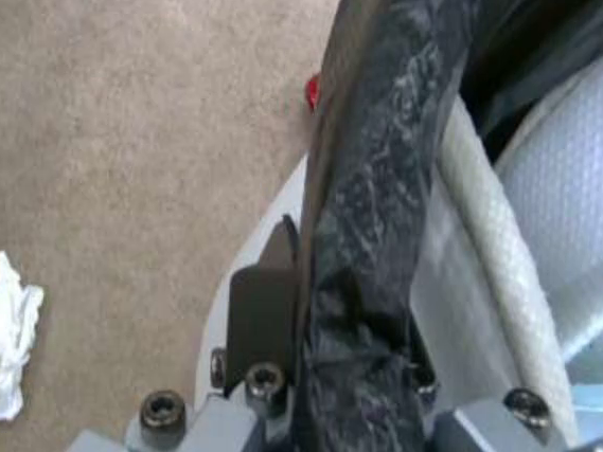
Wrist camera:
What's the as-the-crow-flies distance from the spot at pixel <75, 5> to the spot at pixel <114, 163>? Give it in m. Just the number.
0.144
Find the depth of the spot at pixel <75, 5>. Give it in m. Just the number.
0.522
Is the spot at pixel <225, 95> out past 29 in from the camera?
no
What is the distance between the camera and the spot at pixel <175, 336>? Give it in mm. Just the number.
444
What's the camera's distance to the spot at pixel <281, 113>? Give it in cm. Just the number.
57.7
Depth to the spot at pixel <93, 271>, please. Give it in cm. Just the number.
43.6
